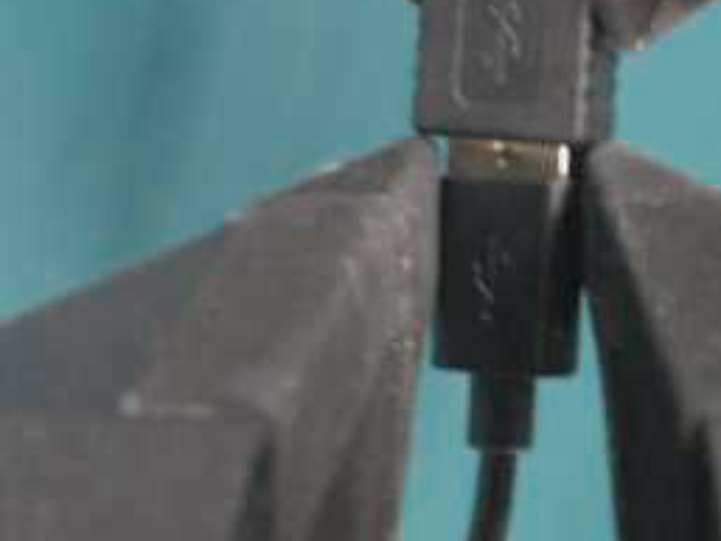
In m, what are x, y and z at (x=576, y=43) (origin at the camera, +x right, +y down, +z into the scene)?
(0.018, -0.019, 0.154)

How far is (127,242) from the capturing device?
0.319 meters

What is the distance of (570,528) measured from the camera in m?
0.458

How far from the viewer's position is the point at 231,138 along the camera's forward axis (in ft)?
1.096

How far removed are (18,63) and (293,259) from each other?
0.637 feet

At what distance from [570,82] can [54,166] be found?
161 mm

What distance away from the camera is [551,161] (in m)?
0.160

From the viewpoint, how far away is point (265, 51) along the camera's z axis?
33.7 centimetres

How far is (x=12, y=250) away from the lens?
30.2 centimetres

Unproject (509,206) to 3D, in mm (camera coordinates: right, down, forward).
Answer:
(13, -6, 161)

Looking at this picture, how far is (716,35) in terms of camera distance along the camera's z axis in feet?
1.520

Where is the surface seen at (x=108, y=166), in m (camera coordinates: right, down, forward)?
(-0.042, -0.018, 0.313)

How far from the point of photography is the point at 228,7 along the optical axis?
326mm

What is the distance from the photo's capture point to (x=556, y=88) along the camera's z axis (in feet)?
0.522

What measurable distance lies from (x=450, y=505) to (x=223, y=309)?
0.321m
